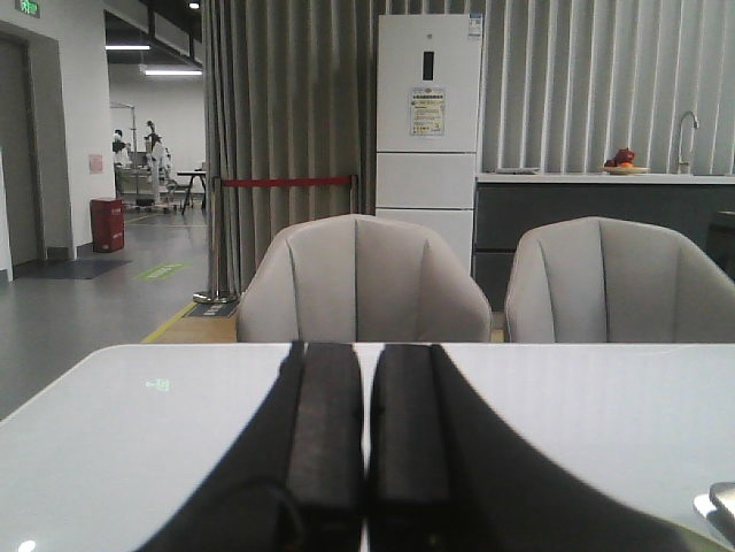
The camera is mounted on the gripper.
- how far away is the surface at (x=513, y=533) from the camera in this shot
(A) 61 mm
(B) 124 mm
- (A) 61 mm
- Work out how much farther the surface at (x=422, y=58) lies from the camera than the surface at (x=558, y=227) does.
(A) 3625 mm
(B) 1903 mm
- (B) 1903 mm
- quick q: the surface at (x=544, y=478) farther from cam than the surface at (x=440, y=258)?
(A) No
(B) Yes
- (A) No
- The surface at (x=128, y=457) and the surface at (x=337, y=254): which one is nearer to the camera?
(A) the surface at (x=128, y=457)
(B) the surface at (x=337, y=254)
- (A) the surface at (x=128, y=457)
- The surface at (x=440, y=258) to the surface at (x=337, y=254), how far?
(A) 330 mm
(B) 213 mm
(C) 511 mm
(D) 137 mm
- (B) 213 mm
